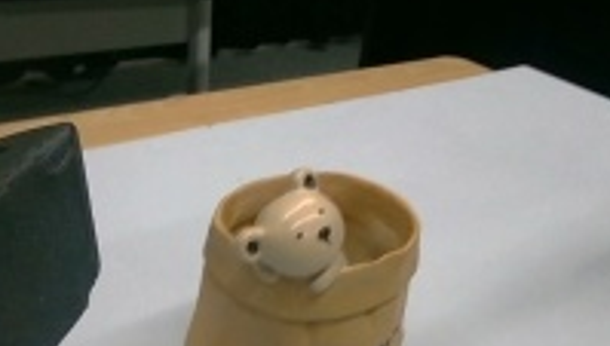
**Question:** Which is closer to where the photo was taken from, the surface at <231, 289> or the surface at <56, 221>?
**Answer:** The surface at <56, 221> is closer.

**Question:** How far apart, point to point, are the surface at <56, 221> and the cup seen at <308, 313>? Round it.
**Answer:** Approximately 15 cm.

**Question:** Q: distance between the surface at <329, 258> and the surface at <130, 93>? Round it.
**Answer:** approx 214 cm

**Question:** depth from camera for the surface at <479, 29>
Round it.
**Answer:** Maybe 142 cm.

